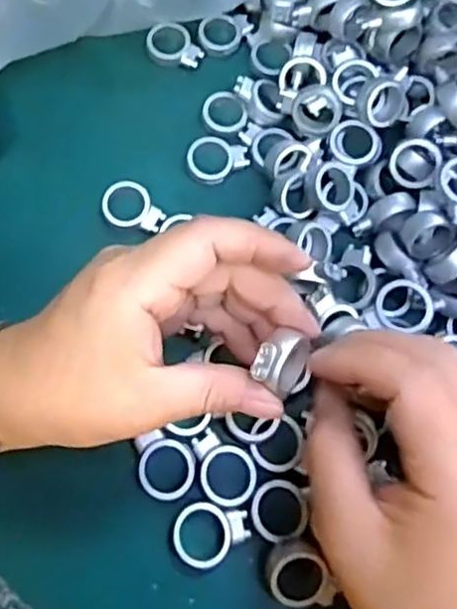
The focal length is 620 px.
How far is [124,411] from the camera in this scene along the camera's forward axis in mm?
239

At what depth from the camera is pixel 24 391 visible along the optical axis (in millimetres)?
233

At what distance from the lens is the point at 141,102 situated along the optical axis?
35.2 centimetres

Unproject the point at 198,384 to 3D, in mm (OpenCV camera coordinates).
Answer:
(-12, 29, 243)

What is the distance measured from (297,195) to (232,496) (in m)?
0.152

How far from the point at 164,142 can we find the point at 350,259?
0.406 feet

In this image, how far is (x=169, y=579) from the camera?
301 mm

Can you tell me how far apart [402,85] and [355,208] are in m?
0.072

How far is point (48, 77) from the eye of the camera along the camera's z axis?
0.340 metres

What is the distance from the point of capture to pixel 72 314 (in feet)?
0.731

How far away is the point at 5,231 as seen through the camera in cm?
33.4

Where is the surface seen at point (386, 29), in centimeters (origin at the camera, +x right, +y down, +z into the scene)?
(8.5, -14.8, 32.3)

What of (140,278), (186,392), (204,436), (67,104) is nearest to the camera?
(140,278)

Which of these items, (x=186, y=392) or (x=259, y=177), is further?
(x=259, y=177)

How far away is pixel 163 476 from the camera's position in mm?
302

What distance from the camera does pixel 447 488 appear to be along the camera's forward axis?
8.54 inches

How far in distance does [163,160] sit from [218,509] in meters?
0.181

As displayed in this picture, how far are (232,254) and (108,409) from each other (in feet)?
0.241

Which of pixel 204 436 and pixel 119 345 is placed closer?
pixel 119 345

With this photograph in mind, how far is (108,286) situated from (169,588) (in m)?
0.153

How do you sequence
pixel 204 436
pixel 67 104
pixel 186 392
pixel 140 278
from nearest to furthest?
pixel 140 278, pixel 186 392, pixel 204 436, pixel 67 104

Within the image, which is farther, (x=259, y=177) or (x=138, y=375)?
(x=259, y=177)

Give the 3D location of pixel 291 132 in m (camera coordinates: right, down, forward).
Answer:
(0.036, -0.097, 0.345)
